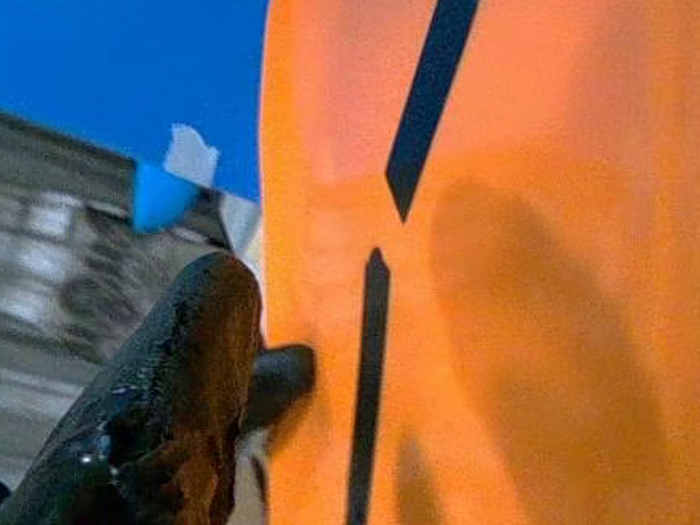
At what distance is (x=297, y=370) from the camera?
0.219 metres

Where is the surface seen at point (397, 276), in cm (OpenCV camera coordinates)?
(1.1, 0.3, 14.4)

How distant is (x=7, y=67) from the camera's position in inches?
15.11

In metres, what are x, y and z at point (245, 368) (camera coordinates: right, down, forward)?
(-0.014, 0.014, 0.087)

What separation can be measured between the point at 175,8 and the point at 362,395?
1.010 feet

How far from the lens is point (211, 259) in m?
0.096

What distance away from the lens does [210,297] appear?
0.085 metres

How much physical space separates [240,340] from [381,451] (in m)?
0.069

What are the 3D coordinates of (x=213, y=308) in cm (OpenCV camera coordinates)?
(-1.7, 0.6, 8.3)

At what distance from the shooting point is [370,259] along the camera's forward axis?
0.164 m

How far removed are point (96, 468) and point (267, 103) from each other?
209mm

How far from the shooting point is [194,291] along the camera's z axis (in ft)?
0.283

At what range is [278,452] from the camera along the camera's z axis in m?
0.227

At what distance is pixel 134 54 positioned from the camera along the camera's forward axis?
390 mm

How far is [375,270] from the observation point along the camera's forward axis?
0.159 metres

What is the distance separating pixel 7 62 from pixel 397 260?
1.130ft
